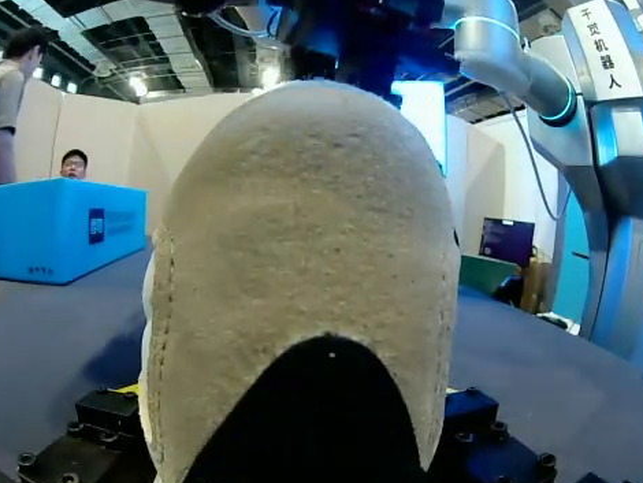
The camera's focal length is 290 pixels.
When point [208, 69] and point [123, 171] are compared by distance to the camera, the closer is point [123, 171].
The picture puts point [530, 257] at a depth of 192 cm.
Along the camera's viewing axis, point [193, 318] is 6 cm out.
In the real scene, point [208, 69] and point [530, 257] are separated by 508 cm, point to point.
